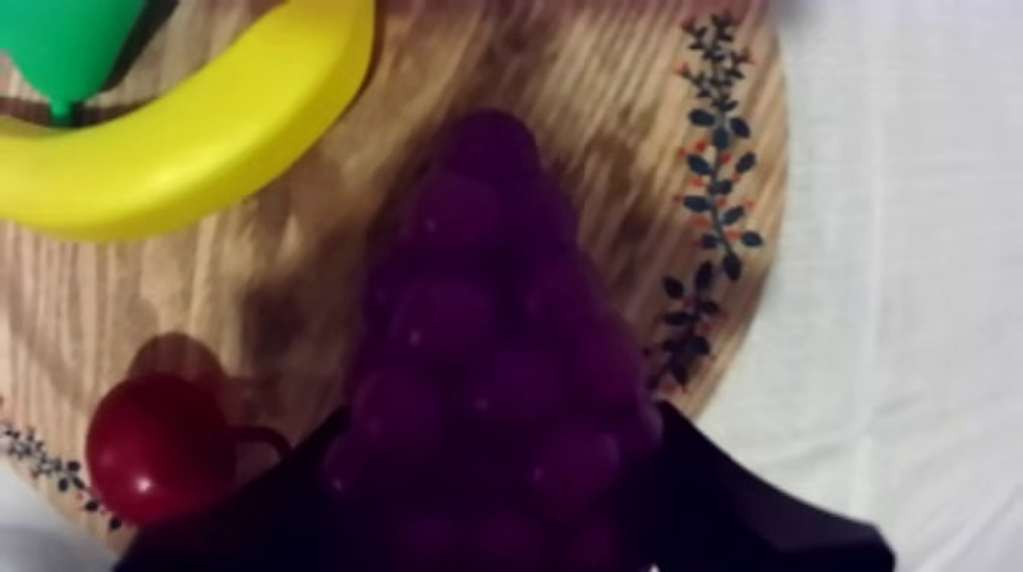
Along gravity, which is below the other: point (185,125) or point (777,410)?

Point (777,410).

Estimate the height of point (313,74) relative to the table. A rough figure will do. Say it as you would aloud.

Three centimetres.

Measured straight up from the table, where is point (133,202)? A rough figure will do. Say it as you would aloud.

Three centimetres.

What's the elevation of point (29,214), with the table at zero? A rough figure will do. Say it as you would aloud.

Three centimetres.

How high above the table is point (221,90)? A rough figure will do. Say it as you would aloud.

Three centimetres.

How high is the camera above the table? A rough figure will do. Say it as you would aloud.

Sixteen centimetres.

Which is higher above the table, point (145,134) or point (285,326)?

Point (145,134).

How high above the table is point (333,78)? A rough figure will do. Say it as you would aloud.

Two centimetres.

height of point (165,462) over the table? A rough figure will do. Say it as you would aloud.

Four centimetres.

